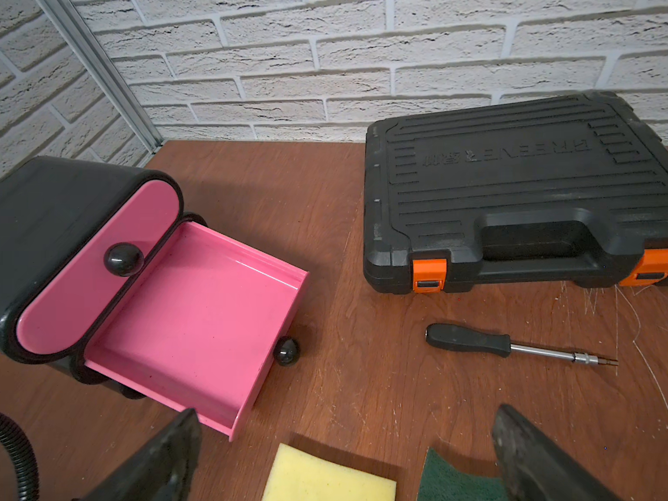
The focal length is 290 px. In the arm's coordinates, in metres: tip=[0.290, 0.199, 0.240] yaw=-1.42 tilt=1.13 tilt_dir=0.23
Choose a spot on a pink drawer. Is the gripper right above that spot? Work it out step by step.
Pink drawer: pixel (197, 317)
Going straight down, the gripper lands at: (387, 475)
Error right in the picture ≈ -0.199 m
Error up in the picture ≈ 0.133 m
Picture right, in the arm's axes = (cos(yaw), sin(yaw)) = (cos(-1.42), sin(-1.42)) = (0.150, -0.989)
Picture up, in the arm's axes = (-sin(yaw), cos(yaw)) = (0.989, 0.150)
Move = error right × picture right + error up × picture up = -0.199 × (0.150, -0.989) + 0.133 × (0.989, 0.150) = (0.102, 0.217) m
Target = tip + move = (0.290, 0.199) + (0.102, 0.217) = (0.392, 0.416) m
Length of the move = √(0.102² + 0.217²) = 0.240 m
Lined up (within 0.02 m)? 0.240 ≥ 0.02, so no
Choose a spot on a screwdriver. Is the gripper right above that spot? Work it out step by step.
Screwdriver: pixel (470, 340)
Going straight down, the gripper lands at: (387, 475)
Error right in the picture ≈ 0.099 m
Error up in the picture ≈ 0.110 m
Picture right, in the arm's axes = (cos(yaw), sin(yaw)) = (cos(-1.42), sin(-1.42)) = (0.150, -0.989)
Picture up, in the arm's axes = (-sin(yaw), cos(yaw)) = (0.989, 0.150)
Move = error right × picture right + error up × picture up = 0.099 × (0.150, -0.989) + 0.110 × (0.989, 0.150) = (0.124, -0.081) m
Target = tip + move = (0.290, 0.199) + (0.124, -0.081) = (0.414, 0.118) m
Length of the move = √(0.124² + (-0.081)²) = 0.148 m
Lined up (within 0.02 m)? 0.148 ≥ 0.02, so no
